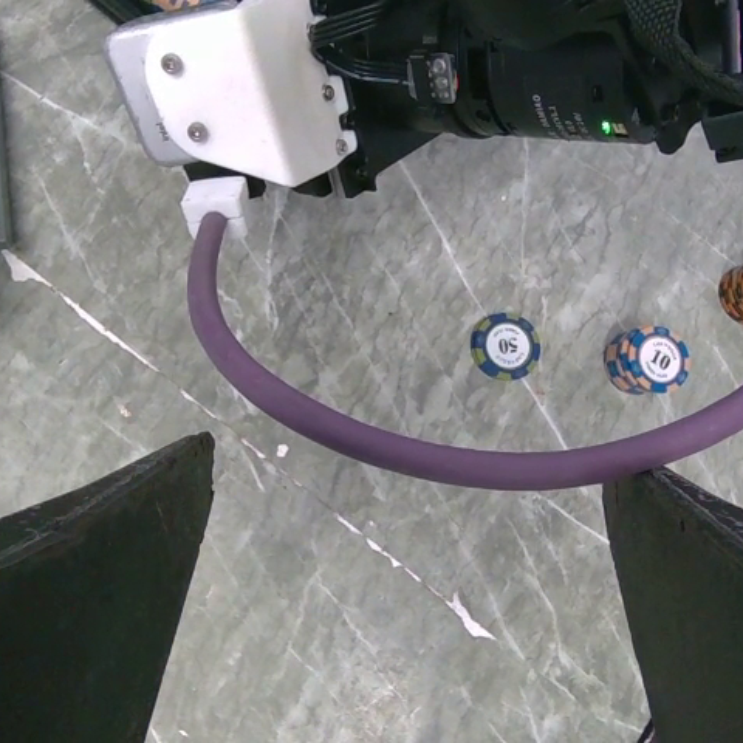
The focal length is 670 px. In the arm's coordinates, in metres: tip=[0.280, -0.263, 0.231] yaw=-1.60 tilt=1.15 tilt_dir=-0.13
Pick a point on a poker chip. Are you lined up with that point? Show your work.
Poker chip: at (505, 341)
Going straight down, the gripper lands at: (327, 506)
Offset right in the picture ~ 0.097 m
Offset up in the picture ~ 0.096 m
Picture right, in the arm's axes = (cos(yaw), sin(yaw)) = (cos(-1.60), sin(-1.60)) = (-0.029, -1.000)
Picture up, in the arm's axes = (-sin(yaw), cos(yaw)) = (1.000, -0.029)
Move = offset right * picture right + offset up * picture up = 0.097 * (-0.029, -1.000) + 0.096 * (1.000, -0.029) = (0.093, -0.100) m
New position = tip + move = (0.280, -0.263) + (0.093, -0.100) = (0.373, -0.363) m
Distance to move = sqrt(0.093**2 + (-0.100)**2) = 0.137 m
Lined up (within 0.02 m)? 0.137 >= 0.02, so no
